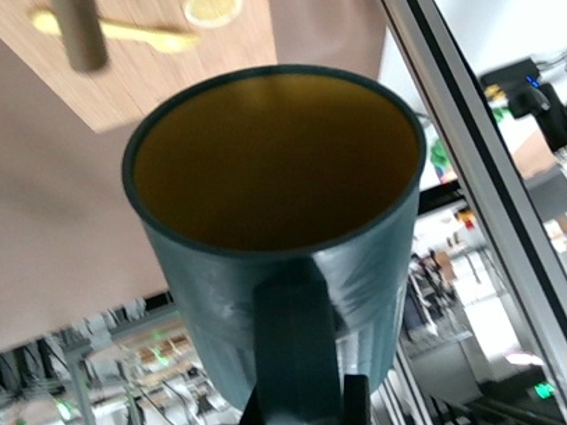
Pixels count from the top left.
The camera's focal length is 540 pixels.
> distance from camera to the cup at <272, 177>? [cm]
18.5 centimeters.
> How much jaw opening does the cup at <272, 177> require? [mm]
67 millimeters.
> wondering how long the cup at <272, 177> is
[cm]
10.8 centimeters.
